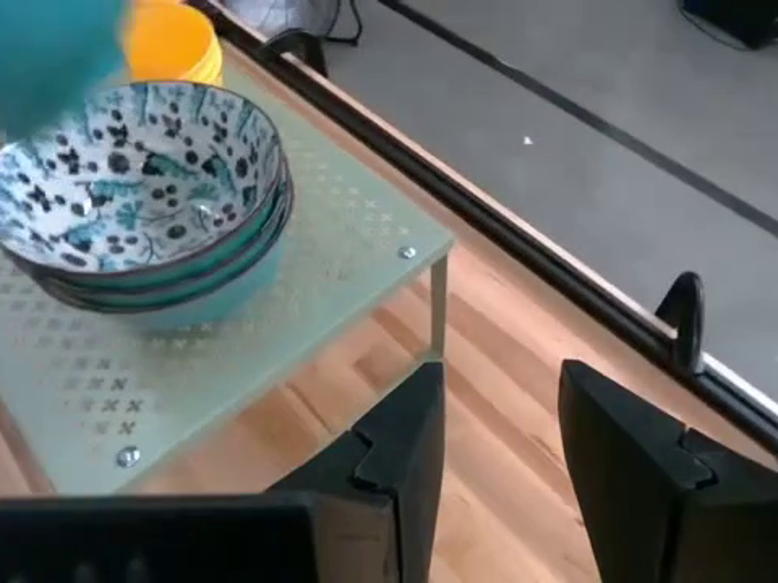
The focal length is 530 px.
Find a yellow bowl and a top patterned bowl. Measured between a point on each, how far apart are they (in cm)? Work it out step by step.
Yellow bowl: at (172, 46), depth ~ 34.3 cm
Top patterned bowl: at (125, 196), depth ~ 25.5 cm
Gap in the image plane ~ 11.8 cm
Depth gap = 34.3 - 25.5 = 8.8 cm
Distance = sqrt(gap in the image plane**2 + depth gap**2) = sqrt(11.8**2 + 8.8**2) = 14.7 cm
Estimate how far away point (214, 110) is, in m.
0.26
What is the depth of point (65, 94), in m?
0.16
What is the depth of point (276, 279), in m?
0.29
